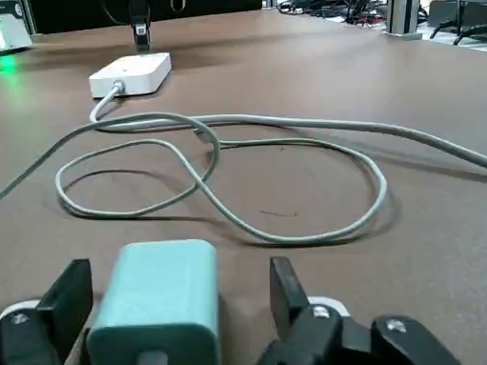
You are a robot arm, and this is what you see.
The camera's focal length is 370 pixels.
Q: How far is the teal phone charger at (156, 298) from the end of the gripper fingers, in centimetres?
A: 3.2 cm.
